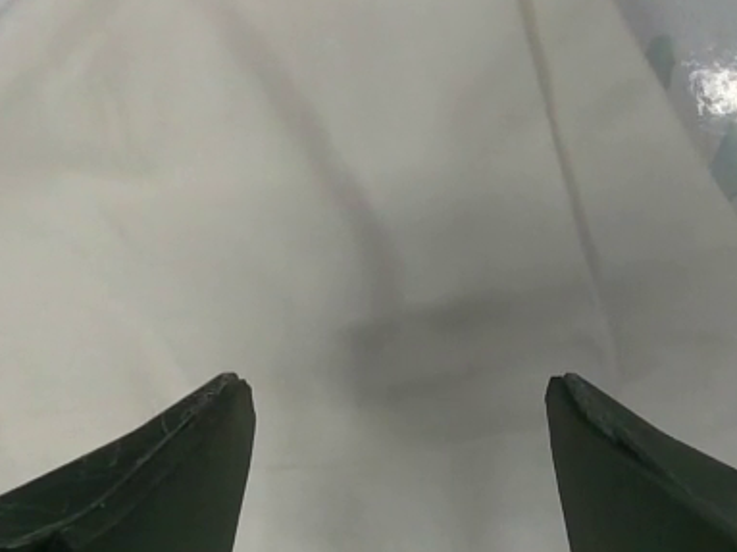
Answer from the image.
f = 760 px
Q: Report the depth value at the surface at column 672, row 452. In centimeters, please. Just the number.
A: 9.8
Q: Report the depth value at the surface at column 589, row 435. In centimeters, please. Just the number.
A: 11.4
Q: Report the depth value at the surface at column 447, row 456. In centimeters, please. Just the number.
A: 18.8
